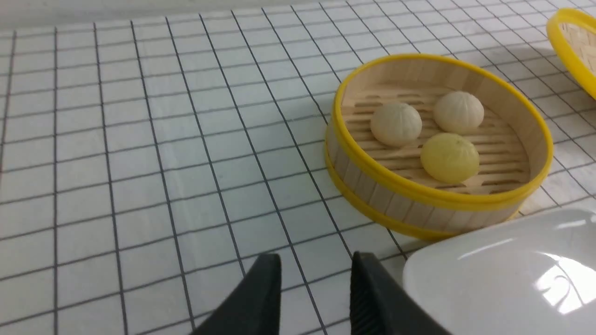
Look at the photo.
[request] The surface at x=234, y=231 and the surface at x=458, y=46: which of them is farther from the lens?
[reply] The farther one is the surface at x=458, y=46.
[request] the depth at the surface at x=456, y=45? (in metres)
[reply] About 0.640 m from the camera.
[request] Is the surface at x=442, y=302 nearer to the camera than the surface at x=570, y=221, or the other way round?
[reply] the surface at x=442, y=302
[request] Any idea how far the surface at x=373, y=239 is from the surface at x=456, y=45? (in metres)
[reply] Roughly 0.393 m.
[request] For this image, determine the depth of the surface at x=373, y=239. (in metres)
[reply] It's 0.394 m away.
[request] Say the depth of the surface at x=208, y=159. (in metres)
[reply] It's roughly 0.443 m from the lens.
